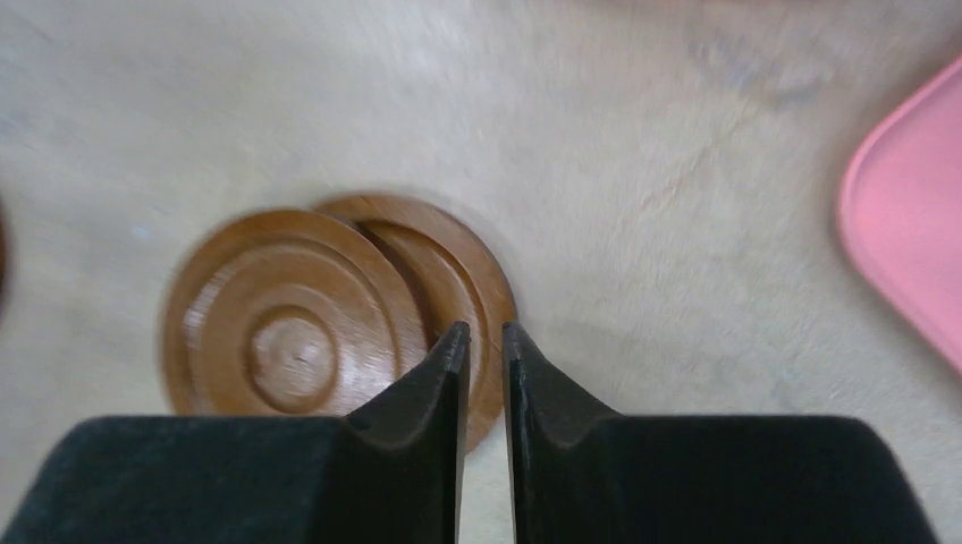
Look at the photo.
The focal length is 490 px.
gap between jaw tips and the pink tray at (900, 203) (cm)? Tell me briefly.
The pink tray is 13.7 centimetres away.
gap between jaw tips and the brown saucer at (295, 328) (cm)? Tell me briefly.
The brown saucer at (295, 328) is 7.9 centimetres away.
